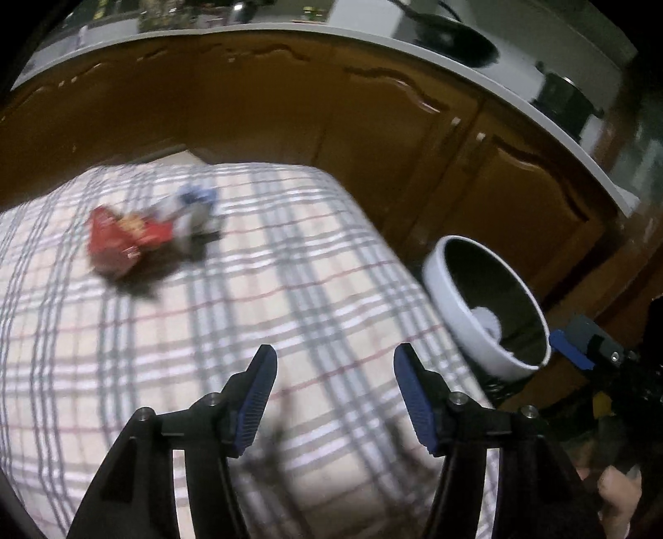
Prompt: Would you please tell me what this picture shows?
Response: A black two-fingered gripper is held over a plaid-covered surface with crumpled red and blue-white wrappers on it, with a white bin and brown wooden kitchen cabinets behind.

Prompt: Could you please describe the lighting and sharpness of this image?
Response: Dim and somewhat blurry

Prompt: What distance separates the blue-white crumpled wrapper @ [195, 207] from the plaid cloth @ [249, 311]? Measure in centimeters.
Response: about 8.9 cm

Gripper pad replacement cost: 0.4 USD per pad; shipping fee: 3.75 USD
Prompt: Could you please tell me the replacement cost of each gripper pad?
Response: Each gripper pad costs 0.4 USD to replace.

Prompt: Could you check which is nearer to the camera, the blue-white crumpled wrapper @ [195, 207] or the spot at pixel [257, 137]?
Response: the blue-white crumpled wrapper @ [195, 207]

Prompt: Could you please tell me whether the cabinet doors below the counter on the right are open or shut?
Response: The cabinet doors are shut.

Prompt: Along the viewing direction, how far away is the bin @ [452, 299]? Measure in centimeters.
Response: about 21.5 cm

